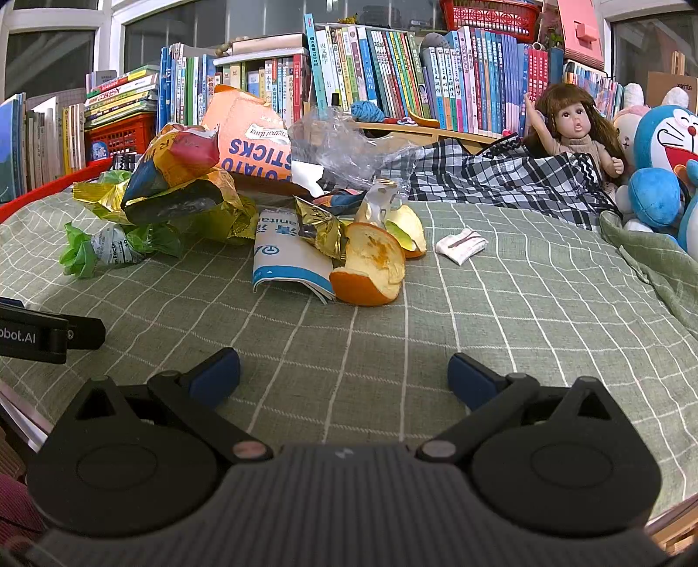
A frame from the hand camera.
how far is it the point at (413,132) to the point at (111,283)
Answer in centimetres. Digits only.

55.1

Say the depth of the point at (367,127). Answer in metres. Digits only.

0.573

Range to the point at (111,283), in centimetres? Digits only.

20.8

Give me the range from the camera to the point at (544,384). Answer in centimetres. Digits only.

14.1

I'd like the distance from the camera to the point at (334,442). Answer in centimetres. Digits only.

11.6

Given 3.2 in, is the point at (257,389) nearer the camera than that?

No.

